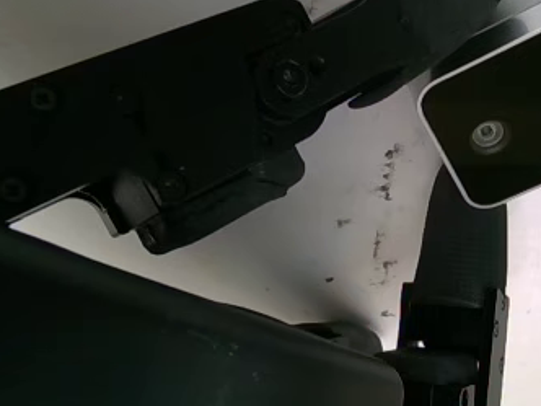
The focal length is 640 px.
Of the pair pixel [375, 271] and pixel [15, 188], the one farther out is pixel [375, 271].
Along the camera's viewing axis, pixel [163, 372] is 2.5 inches out.
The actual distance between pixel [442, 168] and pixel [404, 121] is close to 0.7 inches.
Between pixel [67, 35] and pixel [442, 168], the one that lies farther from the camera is pixel [442, 168].
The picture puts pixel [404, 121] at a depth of 6.8 inches.
